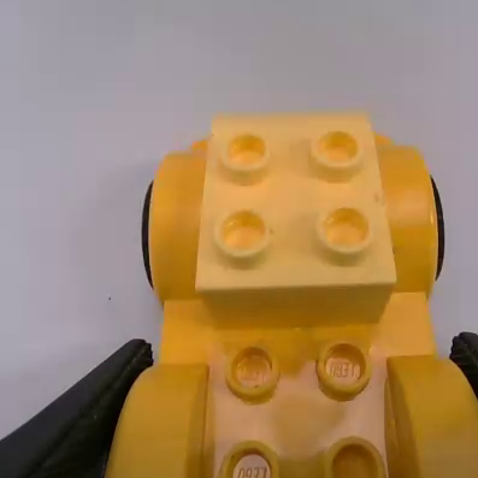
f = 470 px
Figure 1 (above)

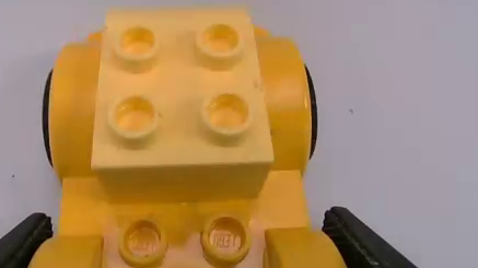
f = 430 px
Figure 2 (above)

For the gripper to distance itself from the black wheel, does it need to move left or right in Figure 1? Right.
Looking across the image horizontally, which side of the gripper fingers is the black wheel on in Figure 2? Left.
